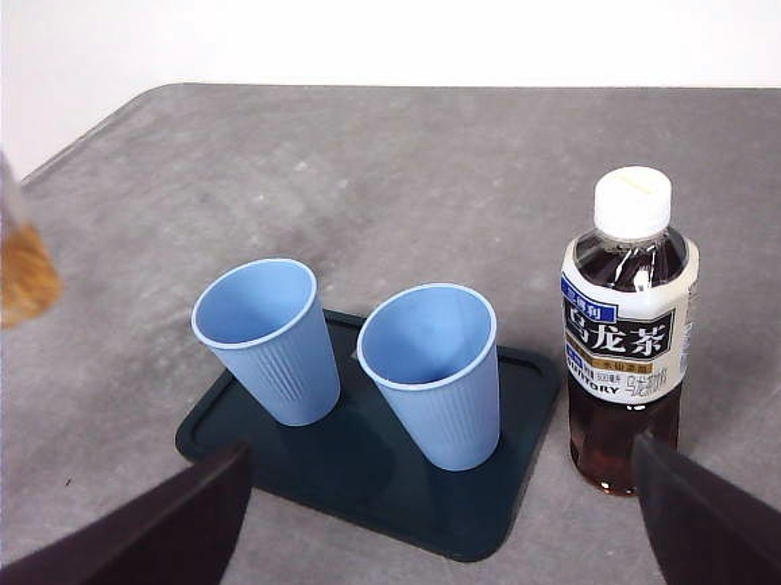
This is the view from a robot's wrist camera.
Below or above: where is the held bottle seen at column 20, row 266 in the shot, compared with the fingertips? above
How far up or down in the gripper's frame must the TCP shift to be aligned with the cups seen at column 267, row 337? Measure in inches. down: 3.1 inches
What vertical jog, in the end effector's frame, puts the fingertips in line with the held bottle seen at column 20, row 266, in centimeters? down: 2.6 centimeters
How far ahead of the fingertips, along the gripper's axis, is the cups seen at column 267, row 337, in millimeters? 239 millimeters
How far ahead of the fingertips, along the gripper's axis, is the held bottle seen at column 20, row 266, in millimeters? 215 millimeters
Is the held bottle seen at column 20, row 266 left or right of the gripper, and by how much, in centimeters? left: 23.0 centimeters
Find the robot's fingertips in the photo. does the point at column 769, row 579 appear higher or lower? lower
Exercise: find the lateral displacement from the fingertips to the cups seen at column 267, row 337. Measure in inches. left: 4.2 inches
